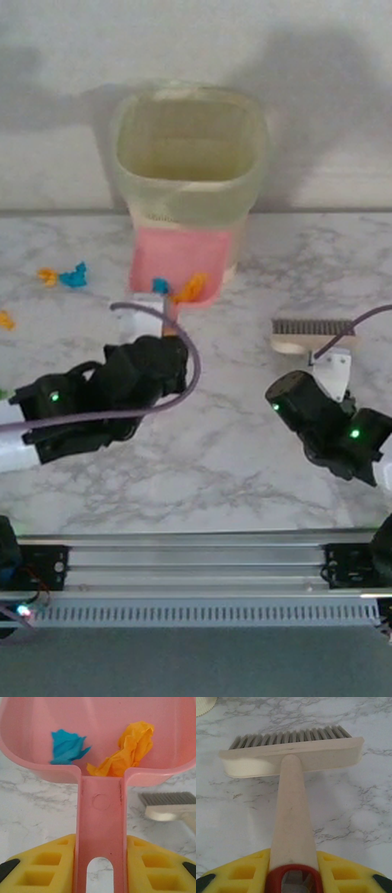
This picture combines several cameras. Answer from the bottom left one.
In the real scene, the orange scrap located at (131, 750) and the blue scrap located at (68, 746) are separated by 51 millimeters, point to point.
The spot at (176, 758) and the pink dustpan located at (174, 746) are 12 millimeters apart.
The estimated depth of the orange scrap located at (131, 750) from the camera is 117 millimeters.
